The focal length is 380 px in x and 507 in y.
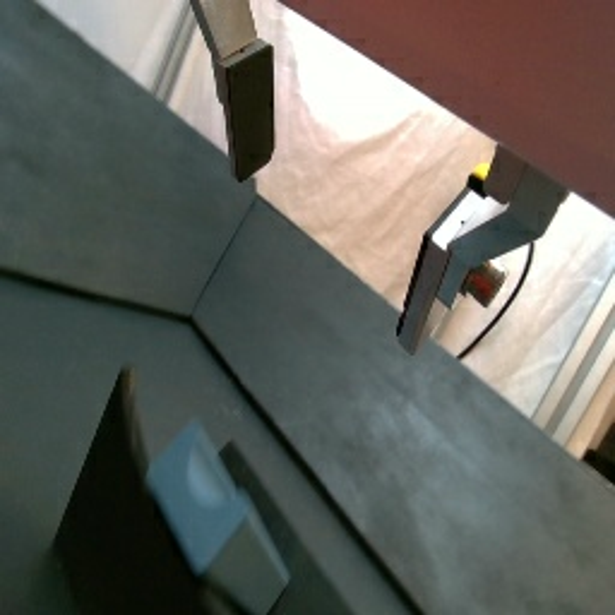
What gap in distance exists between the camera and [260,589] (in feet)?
0.580

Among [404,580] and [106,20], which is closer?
[404,580]

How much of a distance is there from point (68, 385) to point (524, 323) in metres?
0.512

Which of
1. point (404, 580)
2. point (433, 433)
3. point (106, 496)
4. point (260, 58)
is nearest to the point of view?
point (260, 58)

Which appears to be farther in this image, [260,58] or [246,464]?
[246,464]

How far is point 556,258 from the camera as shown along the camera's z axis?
48.1cm

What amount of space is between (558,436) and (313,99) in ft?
1.823

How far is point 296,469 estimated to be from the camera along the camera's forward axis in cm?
36.9

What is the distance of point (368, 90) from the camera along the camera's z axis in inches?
25.36

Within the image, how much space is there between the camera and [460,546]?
0.322 meters

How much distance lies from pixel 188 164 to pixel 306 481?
336 mm

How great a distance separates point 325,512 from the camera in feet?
1.122

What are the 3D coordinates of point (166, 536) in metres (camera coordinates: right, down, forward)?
(-0.050, 0.064, 0.140)

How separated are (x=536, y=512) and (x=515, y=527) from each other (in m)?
0.026

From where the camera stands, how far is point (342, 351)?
0.438 m

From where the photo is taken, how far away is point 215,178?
53.6 centimetres

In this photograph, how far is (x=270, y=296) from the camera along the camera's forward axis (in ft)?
1.595

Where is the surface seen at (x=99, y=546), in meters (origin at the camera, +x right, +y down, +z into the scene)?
(-0.087, 0.077, 0.161)

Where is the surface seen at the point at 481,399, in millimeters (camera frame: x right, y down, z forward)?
(195, 72, 403)

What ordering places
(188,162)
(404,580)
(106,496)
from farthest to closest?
1. (188,162)
2. (404,580)
3. (106,496)

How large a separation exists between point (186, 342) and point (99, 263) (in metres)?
0.110

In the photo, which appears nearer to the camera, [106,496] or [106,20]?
[106,496]

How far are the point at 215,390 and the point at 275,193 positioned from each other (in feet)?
1.269
